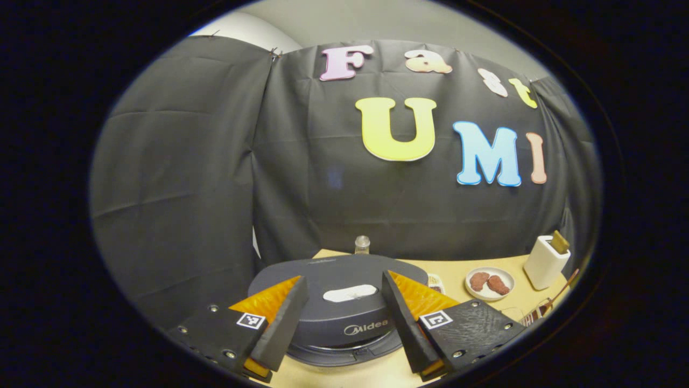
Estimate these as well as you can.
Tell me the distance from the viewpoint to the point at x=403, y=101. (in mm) Roughly 625 mm
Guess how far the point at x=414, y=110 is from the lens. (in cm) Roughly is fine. Roughly 60 cm
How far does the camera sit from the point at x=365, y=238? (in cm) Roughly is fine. Roughly 47 cm
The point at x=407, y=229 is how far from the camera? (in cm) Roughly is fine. Roughly 68 cm
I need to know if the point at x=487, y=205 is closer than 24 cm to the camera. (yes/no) No
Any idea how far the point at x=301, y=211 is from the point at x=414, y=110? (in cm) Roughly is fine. Roughly 74 cm
